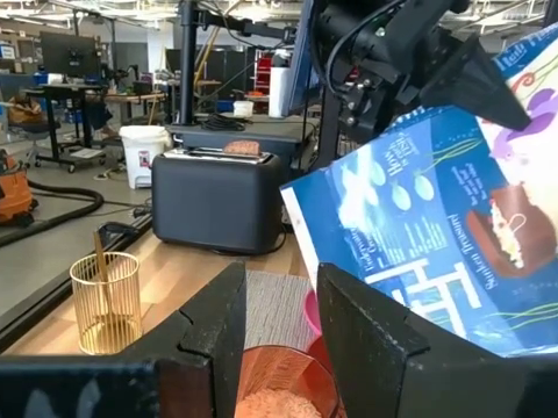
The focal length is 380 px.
**Question:** Which object lies further away from the lens, pixel (35, 164) or the toast slice at (244, 148)?
**Answer:** pixel (35, 164)

**Question:** Which object lies further away from the lens, pixel (192, 55) or pixel (295, 329)?
**Answer:** pixel (192, 55)

**Question:** Which object lies further away from the lens, pixel (237, 125) or pixel (112, 41)?
**Answer:** pixel (112, 41)

**Question:** Which object lies further away from the lens, pixel (79, 166) or pixel (293, 131)?
**Answer:** pixel (79, 166)

**Question:** How far from pixel (35, 164) is the toast slice at (244, 148)?
**Answer:** 4.43 metres

**Question:** Can you measure pixel (112, 41) to pixel (293, 131)?
**Answer:** 4.67 metres

